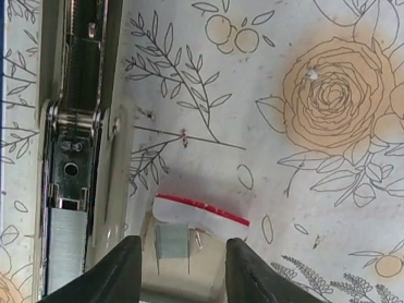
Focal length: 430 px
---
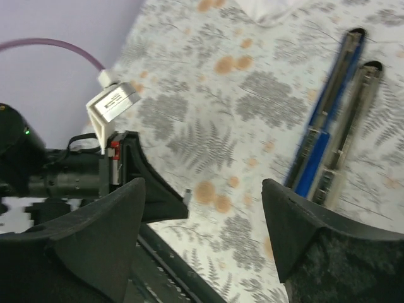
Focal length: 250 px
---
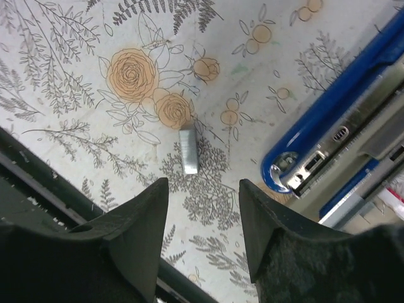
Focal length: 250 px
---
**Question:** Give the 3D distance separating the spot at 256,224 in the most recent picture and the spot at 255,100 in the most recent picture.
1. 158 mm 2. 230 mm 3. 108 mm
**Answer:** 3

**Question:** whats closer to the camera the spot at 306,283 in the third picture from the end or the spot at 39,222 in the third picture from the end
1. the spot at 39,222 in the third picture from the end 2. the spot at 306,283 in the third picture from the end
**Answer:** 1

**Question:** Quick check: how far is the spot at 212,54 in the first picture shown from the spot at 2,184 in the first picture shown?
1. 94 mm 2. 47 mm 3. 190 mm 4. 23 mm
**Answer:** 1

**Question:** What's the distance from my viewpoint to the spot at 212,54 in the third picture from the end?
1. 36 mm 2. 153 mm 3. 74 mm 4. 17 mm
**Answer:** 2

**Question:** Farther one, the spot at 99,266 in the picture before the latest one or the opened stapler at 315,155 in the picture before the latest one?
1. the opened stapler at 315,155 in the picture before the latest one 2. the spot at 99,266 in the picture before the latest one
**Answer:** 1

